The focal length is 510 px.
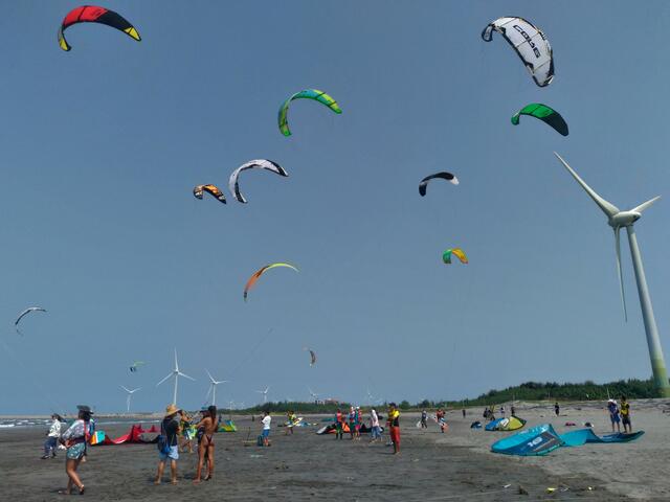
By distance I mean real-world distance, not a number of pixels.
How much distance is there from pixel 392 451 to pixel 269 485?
8487 mm

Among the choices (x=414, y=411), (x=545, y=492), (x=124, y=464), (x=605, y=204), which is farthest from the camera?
(x=414, y=411)

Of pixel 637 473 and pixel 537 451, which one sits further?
pixel 537 451

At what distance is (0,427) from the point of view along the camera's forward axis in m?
72.9

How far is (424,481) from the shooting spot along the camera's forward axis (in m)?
11.2

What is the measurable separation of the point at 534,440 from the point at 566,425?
17.7m

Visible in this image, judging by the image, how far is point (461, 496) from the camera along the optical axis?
935 centimetres

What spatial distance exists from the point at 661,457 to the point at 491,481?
20.6 ft

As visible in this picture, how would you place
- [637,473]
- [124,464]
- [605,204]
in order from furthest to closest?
[605,204] → [124,464] → [637,473]

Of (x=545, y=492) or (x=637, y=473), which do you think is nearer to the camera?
(x=545, y=492)

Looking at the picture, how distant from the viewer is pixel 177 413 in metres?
11.4

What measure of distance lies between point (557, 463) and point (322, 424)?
35.1 meters

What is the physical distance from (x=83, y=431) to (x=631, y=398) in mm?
58777

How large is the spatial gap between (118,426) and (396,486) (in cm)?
6156

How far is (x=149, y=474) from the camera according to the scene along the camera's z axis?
1367 centimetres

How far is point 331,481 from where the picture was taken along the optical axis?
11.6 meters

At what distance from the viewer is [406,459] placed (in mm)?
15773

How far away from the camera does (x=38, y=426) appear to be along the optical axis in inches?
2958

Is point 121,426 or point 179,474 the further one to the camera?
point 121,426

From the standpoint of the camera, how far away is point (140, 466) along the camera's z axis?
51.2 ft

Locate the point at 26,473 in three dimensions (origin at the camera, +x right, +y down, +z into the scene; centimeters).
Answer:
(-890, 642, 1474)

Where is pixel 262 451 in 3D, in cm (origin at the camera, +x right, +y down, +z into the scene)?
(-288, 793, 2020)

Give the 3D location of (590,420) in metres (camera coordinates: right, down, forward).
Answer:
(16.92, 11.25, 33.78)
